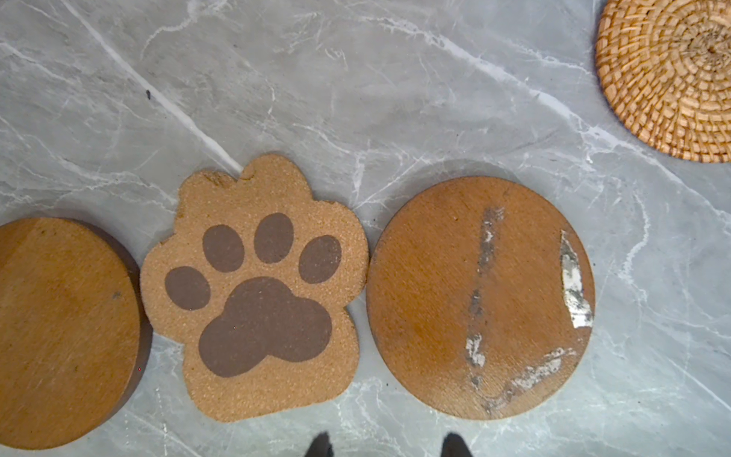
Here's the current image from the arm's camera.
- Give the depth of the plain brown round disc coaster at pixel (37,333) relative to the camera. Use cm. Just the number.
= 21.5
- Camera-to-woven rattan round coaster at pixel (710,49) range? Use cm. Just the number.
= 19.5
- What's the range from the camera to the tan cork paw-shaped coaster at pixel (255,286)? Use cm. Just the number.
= 20.9
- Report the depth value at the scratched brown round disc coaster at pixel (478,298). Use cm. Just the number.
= 19.2
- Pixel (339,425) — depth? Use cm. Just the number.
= 20.8
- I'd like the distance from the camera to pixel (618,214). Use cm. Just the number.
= 19.8
